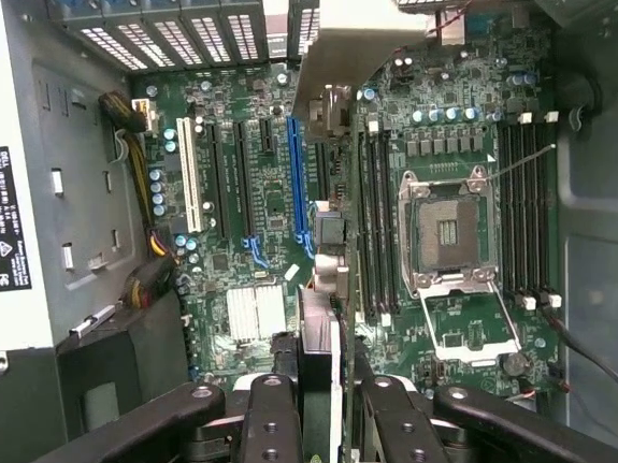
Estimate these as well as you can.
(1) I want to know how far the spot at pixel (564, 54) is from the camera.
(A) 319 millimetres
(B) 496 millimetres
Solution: (A) 319 millimetres
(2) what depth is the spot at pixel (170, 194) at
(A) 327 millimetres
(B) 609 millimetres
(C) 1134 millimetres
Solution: (A) 327 millimetres
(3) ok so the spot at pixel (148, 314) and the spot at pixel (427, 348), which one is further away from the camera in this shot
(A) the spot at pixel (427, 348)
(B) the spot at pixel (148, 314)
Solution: (A) the spot at pixel (427, 348)
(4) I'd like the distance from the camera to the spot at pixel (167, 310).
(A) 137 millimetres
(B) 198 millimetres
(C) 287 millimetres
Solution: (C) 287 millimetres
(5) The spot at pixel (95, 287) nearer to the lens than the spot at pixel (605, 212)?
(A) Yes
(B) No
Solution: (A) Yes
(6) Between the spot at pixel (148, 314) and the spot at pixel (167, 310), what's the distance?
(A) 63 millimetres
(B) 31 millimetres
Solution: (B) 31 millimetres
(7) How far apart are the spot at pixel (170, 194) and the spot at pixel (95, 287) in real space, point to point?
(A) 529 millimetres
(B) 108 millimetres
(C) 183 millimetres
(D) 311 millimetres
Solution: (B) 108 millimetres
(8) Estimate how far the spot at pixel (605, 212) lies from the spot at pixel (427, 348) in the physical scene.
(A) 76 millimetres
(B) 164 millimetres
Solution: (B) 164 millimetres
